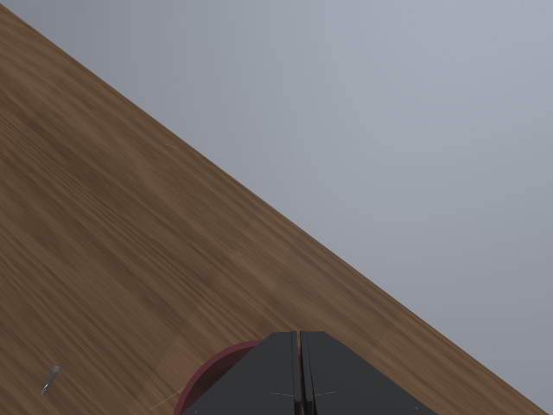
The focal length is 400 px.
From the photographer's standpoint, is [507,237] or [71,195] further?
[507,237]

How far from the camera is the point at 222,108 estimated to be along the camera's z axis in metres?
1.12

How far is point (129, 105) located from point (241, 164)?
674 mm

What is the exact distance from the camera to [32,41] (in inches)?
15.93

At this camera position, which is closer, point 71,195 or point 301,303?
point 301,303

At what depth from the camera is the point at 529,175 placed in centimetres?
104.9

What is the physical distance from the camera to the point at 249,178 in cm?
103.1

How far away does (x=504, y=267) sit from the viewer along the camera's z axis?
0.95 metres

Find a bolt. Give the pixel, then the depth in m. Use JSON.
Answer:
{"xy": [51, 379], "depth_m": 0.274}

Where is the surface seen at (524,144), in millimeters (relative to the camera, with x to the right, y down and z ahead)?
(673, -170, 1089)

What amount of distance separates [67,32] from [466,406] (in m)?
1.39

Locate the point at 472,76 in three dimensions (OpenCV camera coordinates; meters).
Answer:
(0.576, -0.386, 1.184)

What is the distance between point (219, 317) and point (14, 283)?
15.9 centimetres

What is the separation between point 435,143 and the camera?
1.08 m

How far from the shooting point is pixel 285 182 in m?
1.03

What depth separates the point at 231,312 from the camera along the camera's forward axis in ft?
0.98

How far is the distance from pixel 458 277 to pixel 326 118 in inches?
20.83

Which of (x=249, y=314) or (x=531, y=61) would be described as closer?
(x=249, y=314)
